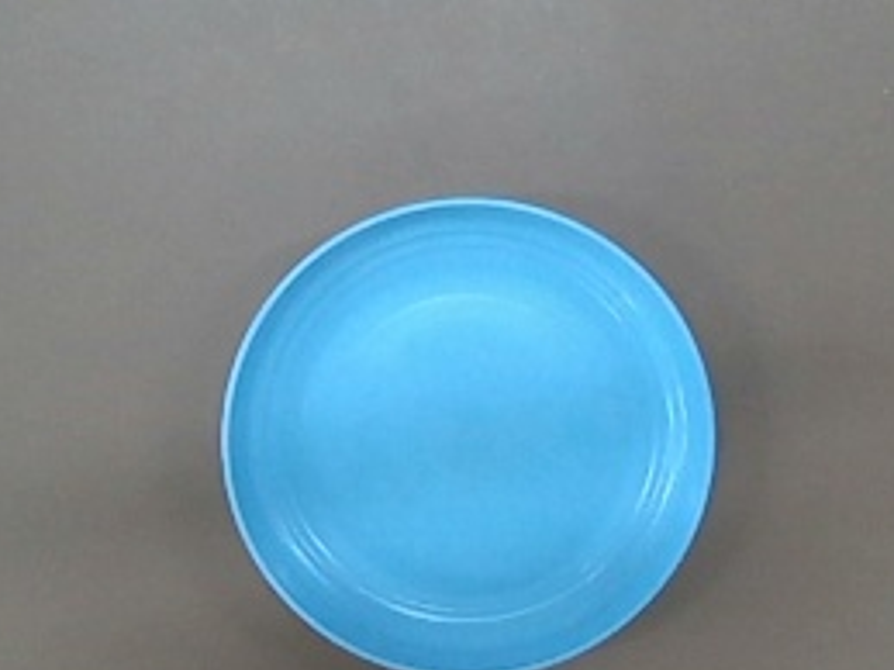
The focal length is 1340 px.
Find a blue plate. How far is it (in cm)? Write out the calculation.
Pixel: (467, 433)
Opposite edges: (222, 440), (712, 440)
Size in the image = 712 - 222 = 490 px
Real size ≈ 19.6 cm
Depth = focal length · real size / size in the image = 1340 · 19.6 / 490 = 53.6 cm
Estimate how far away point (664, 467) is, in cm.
55.0
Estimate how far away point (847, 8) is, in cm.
53.5
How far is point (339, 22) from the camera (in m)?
0.531
